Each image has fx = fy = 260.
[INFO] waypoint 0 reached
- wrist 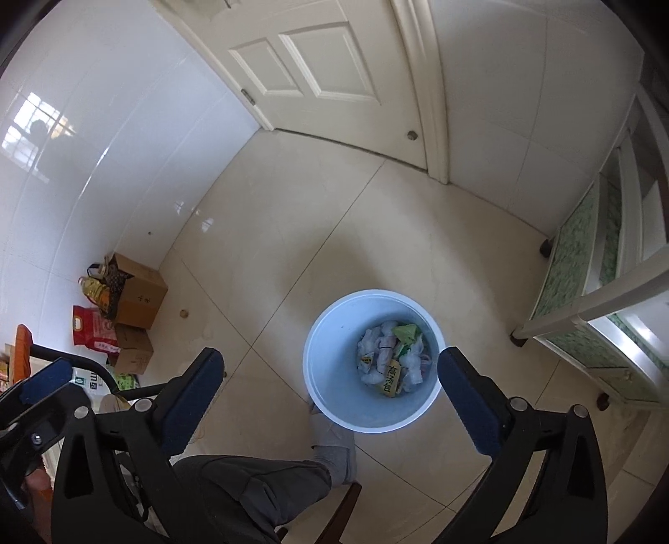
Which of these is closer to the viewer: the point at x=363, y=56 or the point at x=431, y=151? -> The point at x=363, y=56.
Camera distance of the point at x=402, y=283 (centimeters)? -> 70.0 centimetres.
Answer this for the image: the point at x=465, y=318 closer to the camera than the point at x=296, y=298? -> Yes.
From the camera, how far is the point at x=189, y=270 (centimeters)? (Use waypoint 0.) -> 105.7 centimetres.
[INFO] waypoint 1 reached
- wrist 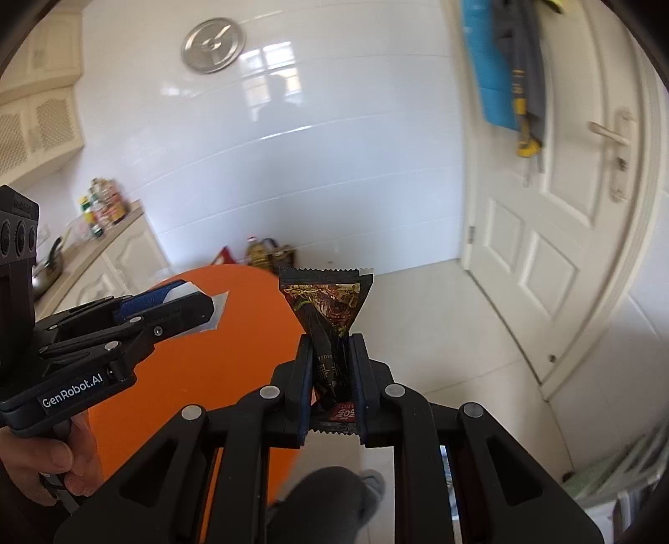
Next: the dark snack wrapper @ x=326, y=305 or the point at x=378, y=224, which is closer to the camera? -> The dark snack wrapper @ x=326, y=305.
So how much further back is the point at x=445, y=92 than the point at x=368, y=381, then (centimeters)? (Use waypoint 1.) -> 82.7 centimetres.
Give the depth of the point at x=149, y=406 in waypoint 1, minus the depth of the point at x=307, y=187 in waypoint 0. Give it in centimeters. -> -67.6 centimetres.
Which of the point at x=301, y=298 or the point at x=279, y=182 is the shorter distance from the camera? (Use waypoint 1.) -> The point at x=301, y=298.
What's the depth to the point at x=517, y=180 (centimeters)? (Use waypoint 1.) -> 75.2 centimetres.
